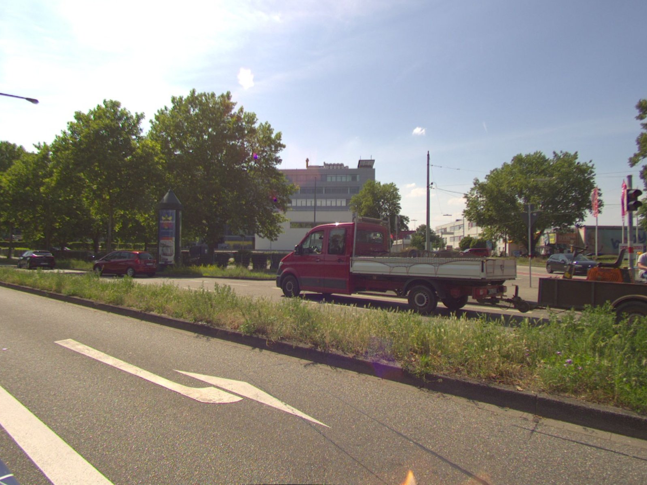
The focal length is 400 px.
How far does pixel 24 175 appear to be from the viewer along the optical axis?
3653cm

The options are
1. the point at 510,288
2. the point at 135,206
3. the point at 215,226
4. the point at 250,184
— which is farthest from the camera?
the point at 250,184

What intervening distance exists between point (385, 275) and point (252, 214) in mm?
25489

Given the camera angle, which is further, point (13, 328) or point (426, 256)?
point (426, 256)

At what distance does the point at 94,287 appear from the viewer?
10.4 metres

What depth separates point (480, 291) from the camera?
30.5 feet

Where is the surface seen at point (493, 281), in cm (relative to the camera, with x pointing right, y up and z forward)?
(350, -78, 867)

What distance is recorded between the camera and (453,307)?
30.4ft

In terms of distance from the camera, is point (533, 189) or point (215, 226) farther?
point (533, 189)

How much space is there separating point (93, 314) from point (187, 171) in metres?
27.4

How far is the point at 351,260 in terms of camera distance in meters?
11.1

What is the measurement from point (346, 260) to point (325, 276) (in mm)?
875

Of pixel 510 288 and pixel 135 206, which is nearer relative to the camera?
pixel 510 288

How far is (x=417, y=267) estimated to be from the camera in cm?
977

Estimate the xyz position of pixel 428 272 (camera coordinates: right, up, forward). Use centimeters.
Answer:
(241, -68, 958)

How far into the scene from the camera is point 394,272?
10.2 meters

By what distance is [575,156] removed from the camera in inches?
3282

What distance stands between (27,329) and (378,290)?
7822mm

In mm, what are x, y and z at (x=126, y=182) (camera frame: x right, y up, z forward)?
(-14795, 4414, 29278)

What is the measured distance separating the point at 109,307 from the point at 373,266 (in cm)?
640

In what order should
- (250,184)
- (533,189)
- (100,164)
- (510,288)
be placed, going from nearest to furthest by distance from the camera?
(510,288) → (100,164) → (250,184) → (533,189)

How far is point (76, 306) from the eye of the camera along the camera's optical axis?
9651 mm

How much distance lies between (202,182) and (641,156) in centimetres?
5671
